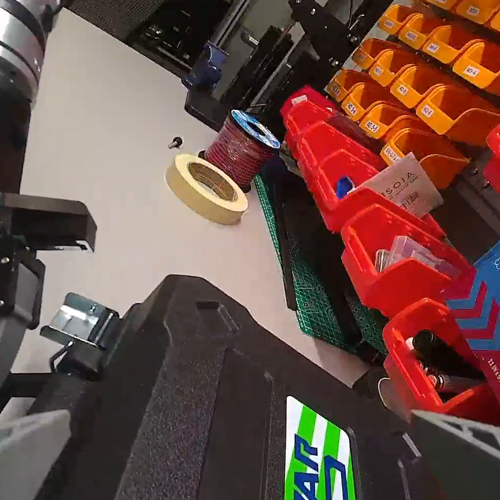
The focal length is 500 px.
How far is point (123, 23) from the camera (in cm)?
170.5
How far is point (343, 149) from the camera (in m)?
0.648
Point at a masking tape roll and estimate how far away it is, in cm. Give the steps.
Position in the image: (201, 184)
Endpoints: (169, 165), (242, 213)
Span in the image = sqrt((242 - 169)**2 + (213 - 165)**2) = 87 px
Physical span ~ 11.1 cm
Distance = focal length * physical span / span in the image = 500 * 11.1 / 87 = 63.8 cm
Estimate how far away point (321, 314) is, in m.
0.631
